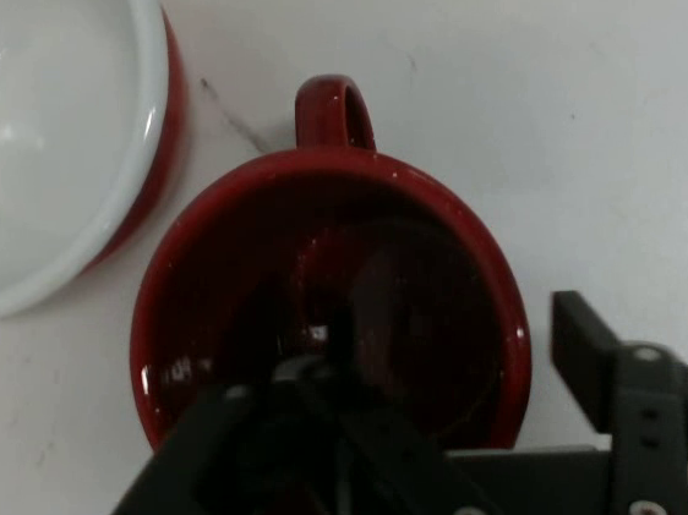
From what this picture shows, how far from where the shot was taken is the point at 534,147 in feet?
0.855

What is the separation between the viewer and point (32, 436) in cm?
30.3

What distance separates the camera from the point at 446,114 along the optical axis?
0.878 feet

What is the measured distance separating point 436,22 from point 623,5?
64 millimetres

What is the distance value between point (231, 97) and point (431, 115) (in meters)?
0.076

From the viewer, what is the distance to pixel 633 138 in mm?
254

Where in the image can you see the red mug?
(334, 307)

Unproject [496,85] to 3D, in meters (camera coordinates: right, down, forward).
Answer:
(0.054, -0.062, 0.264)

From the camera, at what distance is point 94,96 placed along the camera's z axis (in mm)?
293

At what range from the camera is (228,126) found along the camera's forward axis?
28.1cm

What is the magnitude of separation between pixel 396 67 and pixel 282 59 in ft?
0.141

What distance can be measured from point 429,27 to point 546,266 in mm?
96

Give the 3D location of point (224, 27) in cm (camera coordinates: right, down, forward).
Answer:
(-4.6, -8.8, 28.3)

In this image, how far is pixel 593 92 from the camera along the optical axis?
10.13 inches

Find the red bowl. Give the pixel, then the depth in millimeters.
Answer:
[41, 125], 299 millimeters

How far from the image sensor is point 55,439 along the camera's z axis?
30.0cm
